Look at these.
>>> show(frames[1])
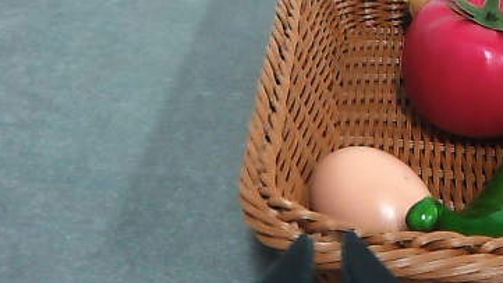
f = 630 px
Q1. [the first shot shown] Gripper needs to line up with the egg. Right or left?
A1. right

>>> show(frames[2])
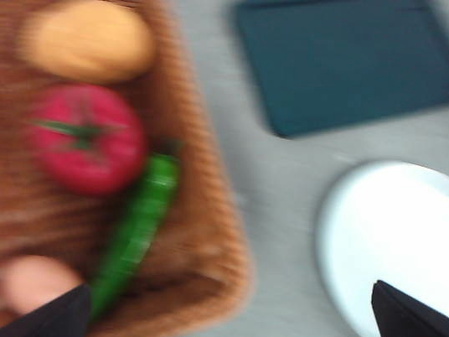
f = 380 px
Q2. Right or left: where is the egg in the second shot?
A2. left

